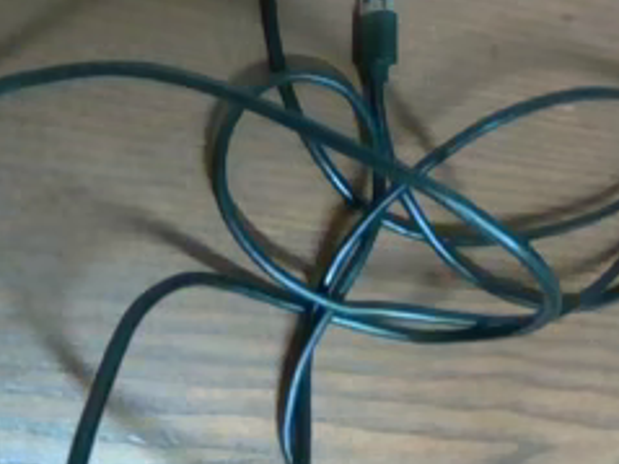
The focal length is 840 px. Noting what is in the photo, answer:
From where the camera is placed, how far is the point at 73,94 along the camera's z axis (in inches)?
9.91

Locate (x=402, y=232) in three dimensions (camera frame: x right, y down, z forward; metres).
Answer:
(0.032, 0.000, 0.288)

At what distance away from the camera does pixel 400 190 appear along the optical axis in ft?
0.918

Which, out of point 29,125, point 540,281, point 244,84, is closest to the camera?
point 29,125

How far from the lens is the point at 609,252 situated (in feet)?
1.067

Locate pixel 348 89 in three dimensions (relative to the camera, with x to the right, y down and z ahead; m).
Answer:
(0.013, -0.048, 0.280)

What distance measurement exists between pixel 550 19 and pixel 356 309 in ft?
0.456

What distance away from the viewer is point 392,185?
280mm

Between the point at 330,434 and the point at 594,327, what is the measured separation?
0.115 meters

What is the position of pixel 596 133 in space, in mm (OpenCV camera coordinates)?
(114, -39, 325)

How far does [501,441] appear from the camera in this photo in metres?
0.304

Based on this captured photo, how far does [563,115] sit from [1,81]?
201 millimetres

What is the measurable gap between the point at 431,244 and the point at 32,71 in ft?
0.457

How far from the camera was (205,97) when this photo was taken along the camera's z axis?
0.876ft

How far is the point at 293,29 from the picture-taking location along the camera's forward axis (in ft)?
0.914

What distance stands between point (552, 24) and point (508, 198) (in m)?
0.072

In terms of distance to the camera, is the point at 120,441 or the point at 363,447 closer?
the point at 120,441

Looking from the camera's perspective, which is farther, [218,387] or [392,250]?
[392,250]

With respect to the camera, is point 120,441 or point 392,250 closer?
point 120,441

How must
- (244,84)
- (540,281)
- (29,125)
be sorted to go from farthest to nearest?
(540,281)
(244,84)
(29,125)

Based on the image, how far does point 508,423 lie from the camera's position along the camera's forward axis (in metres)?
0.305

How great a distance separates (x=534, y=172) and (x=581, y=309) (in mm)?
56

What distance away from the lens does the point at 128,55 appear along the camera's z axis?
10.17 inches
